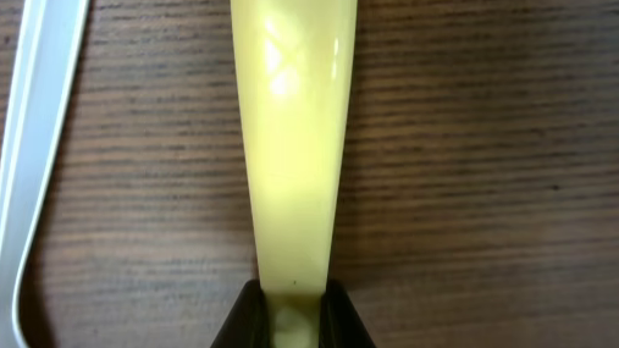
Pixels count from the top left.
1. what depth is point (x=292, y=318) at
~88mm
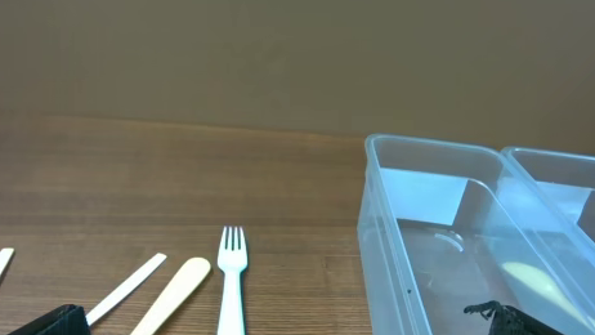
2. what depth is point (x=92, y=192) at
~427mm
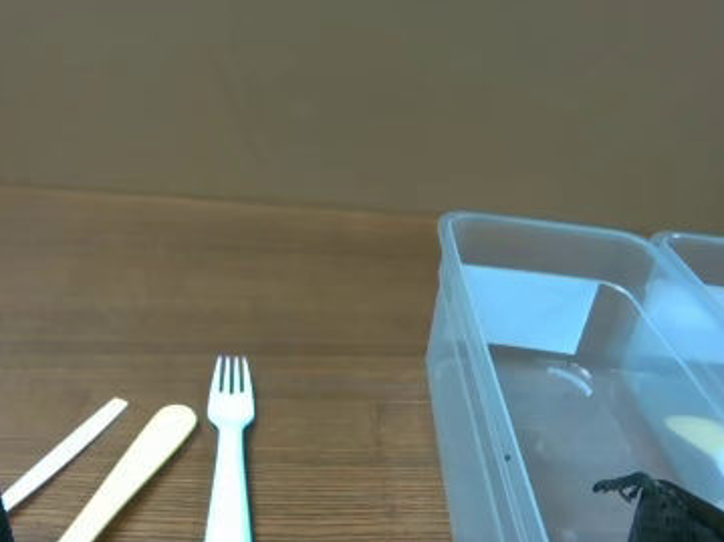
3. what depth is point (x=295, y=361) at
~410mm
